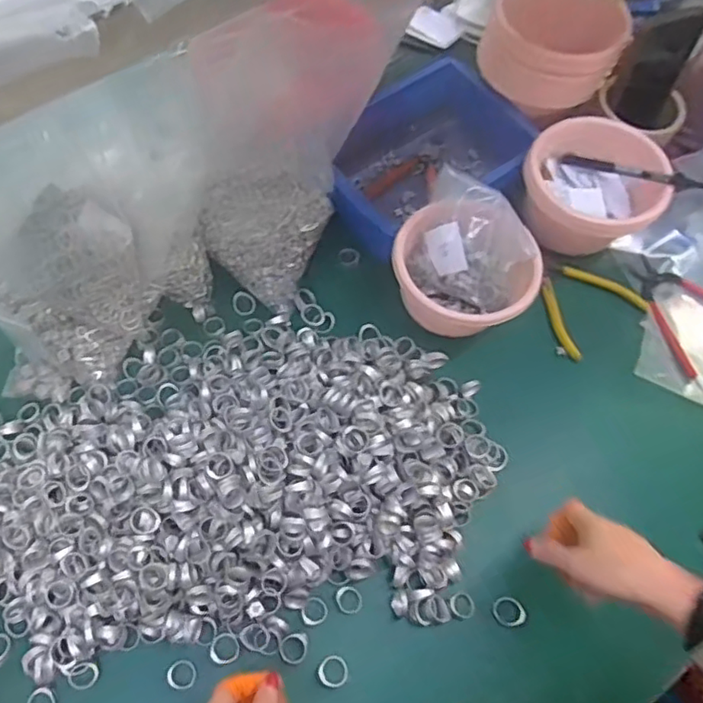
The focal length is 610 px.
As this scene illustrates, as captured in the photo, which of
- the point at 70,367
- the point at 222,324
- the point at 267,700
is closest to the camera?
the point at 267,700

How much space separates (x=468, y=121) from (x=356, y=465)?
20.10 inches

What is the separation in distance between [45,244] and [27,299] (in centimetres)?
8.2

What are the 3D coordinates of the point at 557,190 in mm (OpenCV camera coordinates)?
(235, -185, 760)

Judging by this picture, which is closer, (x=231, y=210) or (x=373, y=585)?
(x=373, y=585)

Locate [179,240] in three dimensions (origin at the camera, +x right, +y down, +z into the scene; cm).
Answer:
(-18.4, -11.7, 63.7)

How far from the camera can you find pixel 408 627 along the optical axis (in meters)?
0.57

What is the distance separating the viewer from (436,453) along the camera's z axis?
63.1 cm

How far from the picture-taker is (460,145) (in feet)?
2.84

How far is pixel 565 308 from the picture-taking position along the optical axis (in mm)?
763

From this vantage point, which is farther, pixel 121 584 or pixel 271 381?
pixel 271 381

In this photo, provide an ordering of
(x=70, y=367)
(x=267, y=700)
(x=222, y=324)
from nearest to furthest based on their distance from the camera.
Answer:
(x=267, y=700) < (x=70, y=367) < (x=222, y=324)

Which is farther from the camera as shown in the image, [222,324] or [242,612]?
[222,324]

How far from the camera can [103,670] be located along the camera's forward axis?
0.52 meters

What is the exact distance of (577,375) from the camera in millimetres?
744

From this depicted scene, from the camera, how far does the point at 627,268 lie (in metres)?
0.81

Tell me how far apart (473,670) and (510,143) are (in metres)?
0.62

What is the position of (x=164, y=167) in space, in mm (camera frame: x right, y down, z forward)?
(-181, -176, 577)

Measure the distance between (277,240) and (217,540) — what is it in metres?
0.32

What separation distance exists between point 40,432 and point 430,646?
43.4 centimetres

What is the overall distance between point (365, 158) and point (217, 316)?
0.37m

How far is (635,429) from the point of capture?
0.72 m

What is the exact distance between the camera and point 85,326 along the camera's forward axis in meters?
0.61
